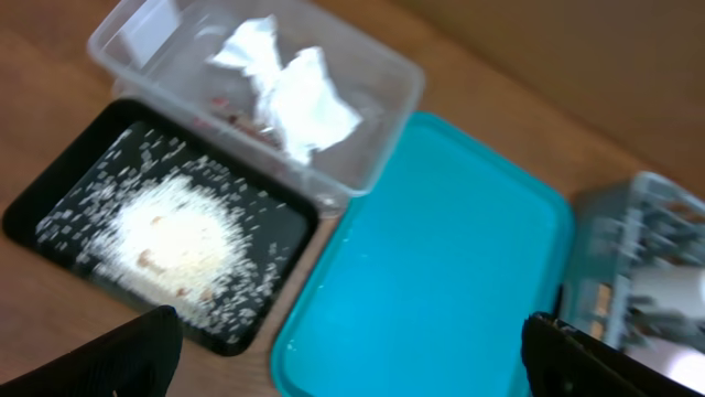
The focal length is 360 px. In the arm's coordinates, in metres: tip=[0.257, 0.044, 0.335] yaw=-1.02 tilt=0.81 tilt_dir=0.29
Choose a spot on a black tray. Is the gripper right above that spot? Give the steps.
Black tray: at (282, 215)
Spot straight below the gripper: (272, 319)
Gap right in the picture ~ 0.003 m
Gap up in the picture ~ 0.122 m
Picture right, in the arm's axes = (cos(yaw), sin(yaw)) = (cos(-1.02), sin(-1.02)) = (0.523, -0.852)
Picture up, in the arm's axes = (-sin(yaw), cos(yaw)) = (0.852, 0.523)
Move = gap right * picture right + gap up * picture up = 0.003 * (0.523, -0.852) + 0.122 * (0.852, 0.523) = (0.106, 0.061) m
New position = tip + move = (0.257, 0.044) + (0.106, 0.061) = (0.363, 0.105) m
Distance to move = sqrt(0.106**2 + 0.061**2) = 0.122 m
Lined up (within 0.02 m)? 0.122 >= 0.02, so no
